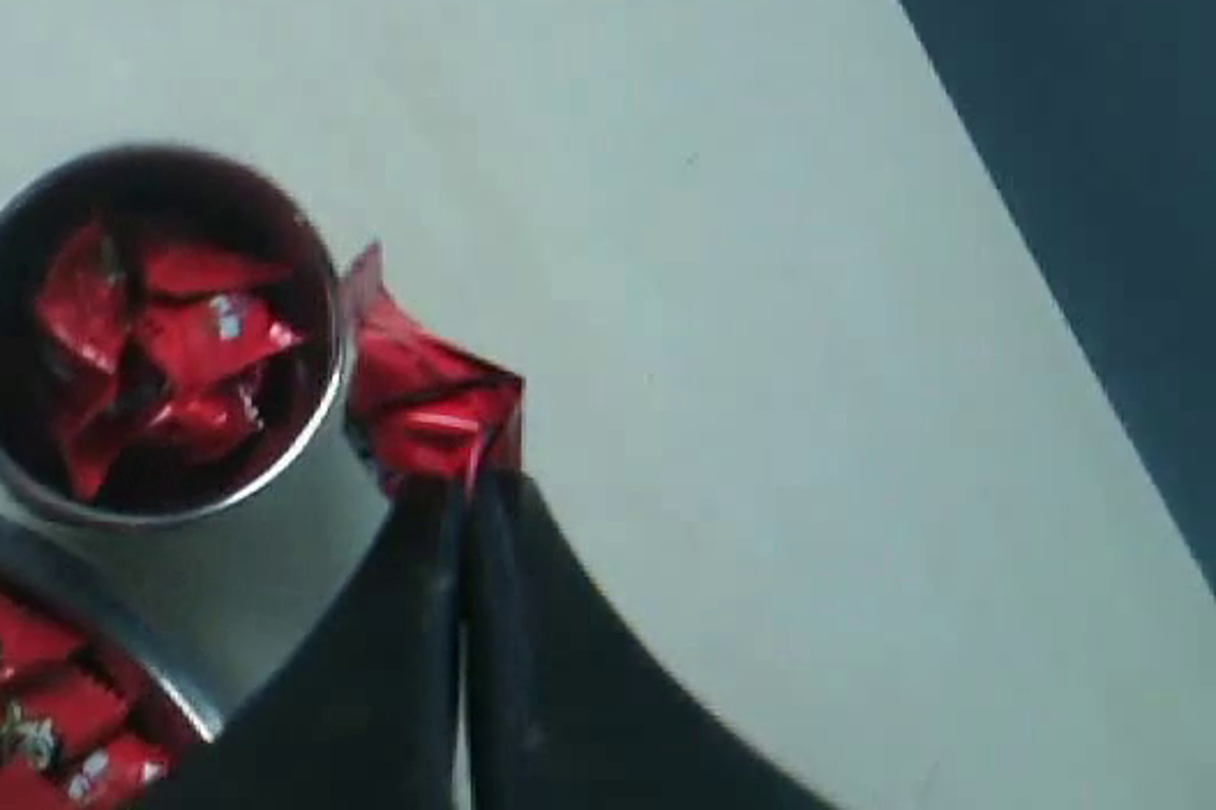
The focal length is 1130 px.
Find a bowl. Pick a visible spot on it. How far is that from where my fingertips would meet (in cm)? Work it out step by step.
Where the fingertips would meet: pixel (469, 553), depth ≈ 12.0 cm
Bowl: pixel (192, 185), depth ≈ 21.3 cm
Forward = object depth − fingertip depth = 21.3 − 12.0 = 9.3 cm
Right of the fingertips ≈ -5.2 cm
Down from the fingertips ≈ -4.4 cm
Distance = √(forward² + right² + down²) = √(9.3² + (-5.2)² + (-4.4)²) = 11.5 cm
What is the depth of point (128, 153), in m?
0.199
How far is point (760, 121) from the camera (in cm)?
34.4
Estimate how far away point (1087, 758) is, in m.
0.345
